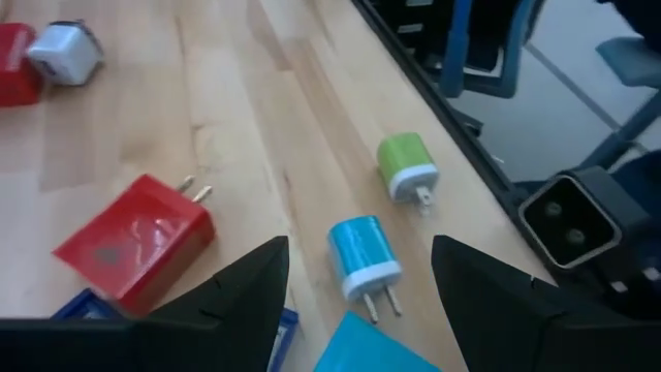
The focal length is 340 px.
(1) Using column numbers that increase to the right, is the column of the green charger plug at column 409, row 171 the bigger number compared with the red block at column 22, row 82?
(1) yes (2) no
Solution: (1)
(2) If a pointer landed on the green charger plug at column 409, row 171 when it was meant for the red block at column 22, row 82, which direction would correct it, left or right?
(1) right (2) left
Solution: (2)
